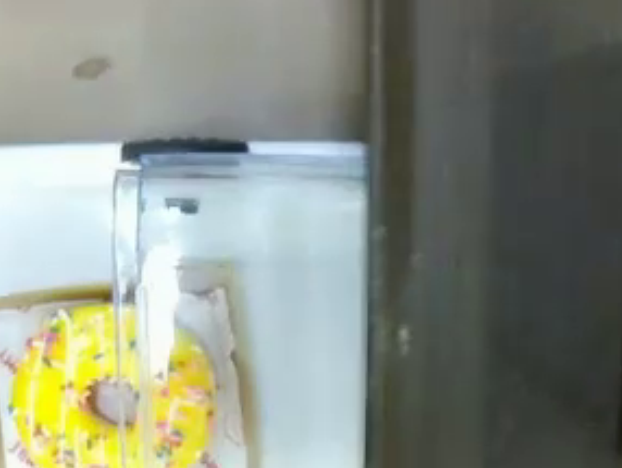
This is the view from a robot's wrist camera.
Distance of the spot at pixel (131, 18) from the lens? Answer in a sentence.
Along the camera's viewing axis, the spot at pixel (131, 18) is 0.370 meters out.

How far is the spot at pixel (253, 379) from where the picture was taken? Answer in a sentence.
The spot at pixel (253, 379) sits 0.363 meters from the camera.

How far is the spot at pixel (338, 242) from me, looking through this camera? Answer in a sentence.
The scene depth at the spot at pixel (338, 242) is 0.380 meters.

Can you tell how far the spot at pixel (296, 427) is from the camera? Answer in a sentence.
Measured from the camera, the spot at pixel (296, 427) is 0.379 meters away.

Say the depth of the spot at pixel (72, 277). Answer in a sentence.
The camera is separated from the spot at pixel (72, 277) by 0.360 meters.

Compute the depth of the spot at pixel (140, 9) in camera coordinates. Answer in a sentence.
From where the picture was taken, the spot at pixel (140, 9) is about 0.370 meters away.

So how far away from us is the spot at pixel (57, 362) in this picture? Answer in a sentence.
The photo places the spot at pixel (57, 362) at a depth of 0.337 meters.

